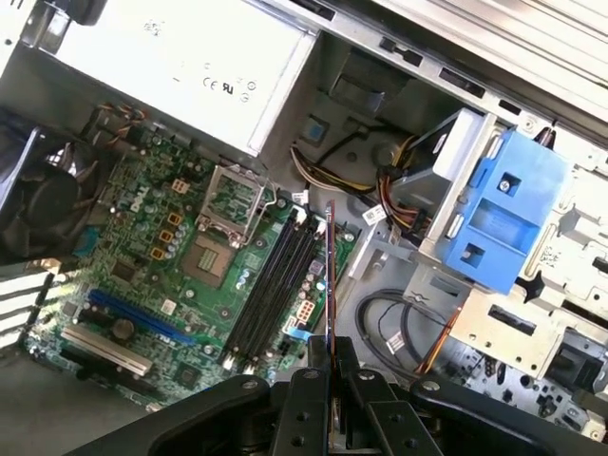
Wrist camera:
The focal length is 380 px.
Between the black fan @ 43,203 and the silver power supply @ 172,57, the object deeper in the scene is the black fan.
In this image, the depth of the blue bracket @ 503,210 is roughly 20.5 cm.
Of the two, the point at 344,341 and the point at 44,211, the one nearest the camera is the point at 344,341.
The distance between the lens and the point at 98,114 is 28.9 cm.
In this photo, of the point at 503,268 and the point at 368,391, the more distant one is the point at 503,268.
